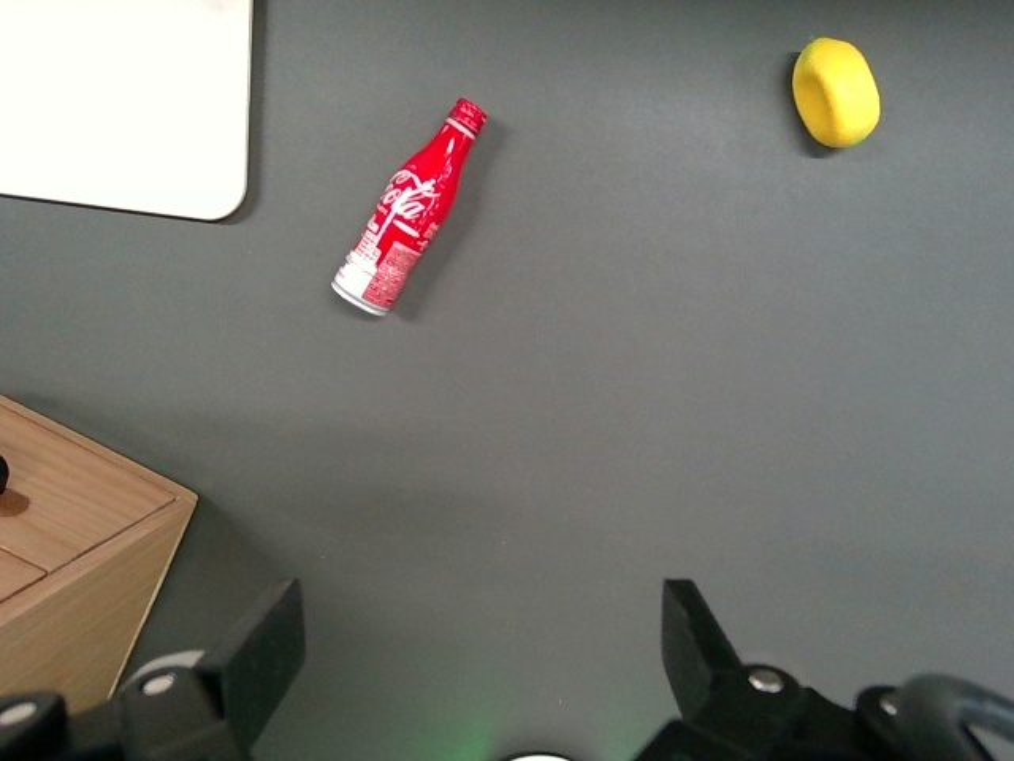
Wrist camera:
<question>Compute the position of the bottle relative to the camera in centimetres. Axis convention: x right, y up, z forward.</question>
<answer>[-8.5, 13.6, 48.5]</answer>
